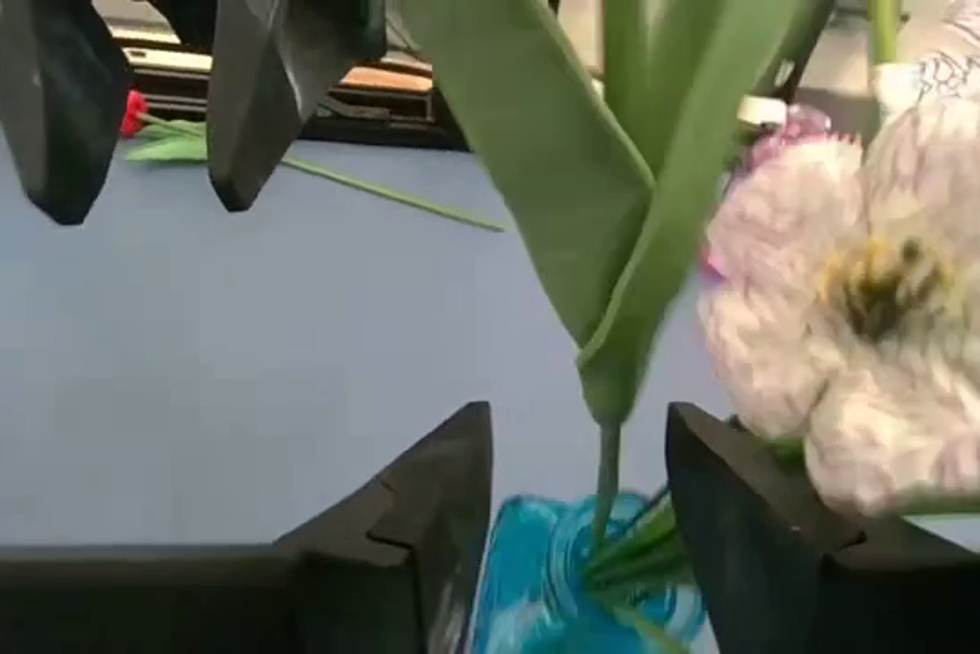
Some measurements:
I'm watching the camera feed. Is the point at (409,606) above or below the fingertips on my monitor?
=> Below.
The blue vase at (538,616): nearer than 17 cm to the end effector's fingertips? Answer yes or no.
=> Yes.
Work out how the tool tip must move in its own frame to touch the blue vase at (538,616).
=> 0.7 cm left; 8.0 cm down; 3.2 cm forward.
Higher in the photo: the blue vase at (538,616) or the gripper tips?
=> The gripper tips.
